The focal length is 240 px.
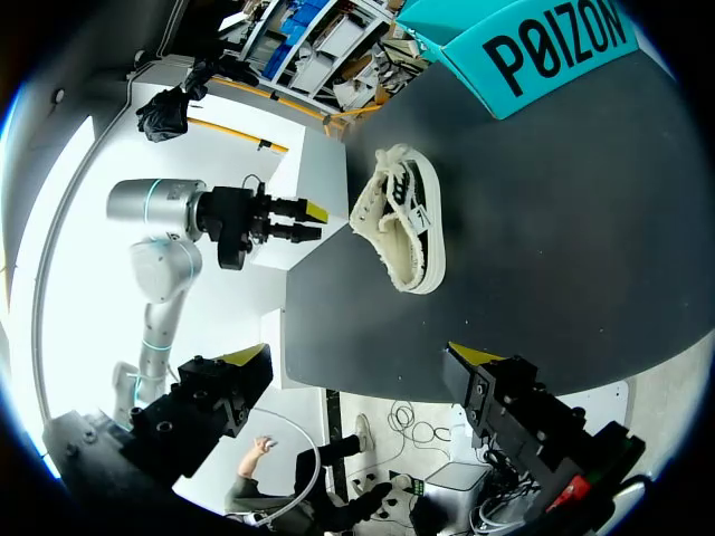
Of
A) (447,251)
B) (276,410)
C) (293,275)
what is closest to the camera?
(447,251)

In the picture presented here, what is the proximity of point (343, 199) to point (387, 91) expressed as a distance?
1.663m

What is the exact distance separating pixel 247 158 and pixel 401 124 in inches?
66.03

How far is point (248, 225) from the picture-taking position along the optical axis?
0.295m

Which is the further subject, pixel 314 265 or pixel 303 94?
pixel 303 94

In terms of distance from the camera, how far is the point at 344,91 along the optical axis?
197.3 cm

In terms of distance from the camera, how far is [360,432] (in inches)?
51.95

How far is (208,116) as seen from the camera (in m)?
1.418

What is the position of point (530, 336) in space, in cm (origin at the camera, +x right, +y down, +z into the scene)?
(19.1, 8.0, 20.5)

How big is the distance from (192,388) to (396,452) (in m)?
1.577

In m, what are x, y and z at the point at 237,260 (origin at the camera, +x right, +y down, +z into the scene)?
(-0.156, -0.006, 0.272)

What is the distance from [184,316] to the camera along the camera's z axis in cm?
117.9

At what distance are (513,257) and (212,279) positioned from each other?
5.302ft

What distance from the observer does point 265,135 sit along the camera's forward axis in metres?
1.749

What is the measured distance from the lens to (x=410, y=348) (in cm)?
34.0

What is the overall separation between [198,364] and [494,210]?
331 mm

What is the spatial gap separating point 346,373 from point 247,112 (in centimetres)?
224.3

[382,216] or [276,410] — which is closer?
[382,216]

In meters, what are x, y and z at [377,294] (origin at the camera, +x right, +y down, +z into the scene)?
(0.031, 0.052, 0.424)

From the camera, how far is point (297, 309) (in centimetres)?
69.3

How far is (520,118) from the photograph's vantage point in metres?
0.236

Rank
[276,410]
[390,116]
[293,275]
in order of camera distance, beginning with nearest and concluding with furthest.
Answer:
[390,116] → [293,275] → [276,410]

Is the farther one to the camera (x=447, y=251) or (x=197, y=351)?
(x=197, y=351)
